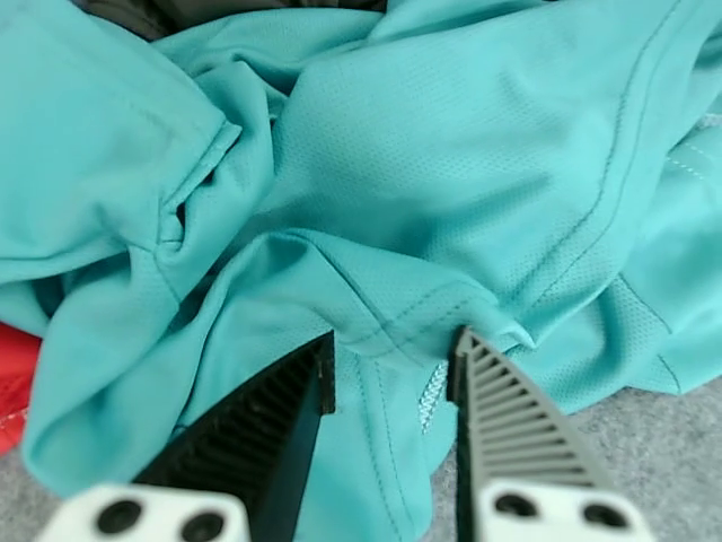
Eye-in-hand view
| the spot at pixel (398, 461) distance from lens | 16 centimeters. |
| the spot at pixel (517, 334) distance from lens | 14 centimeters. |
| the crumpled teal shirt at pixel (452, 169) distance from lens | 14 centimeters. |
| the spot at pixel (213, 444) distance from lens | 9 centimeters. |
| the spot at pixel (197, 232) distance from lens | 12 centimeters. |
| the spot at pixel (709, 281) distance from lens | 16 centimeters. |
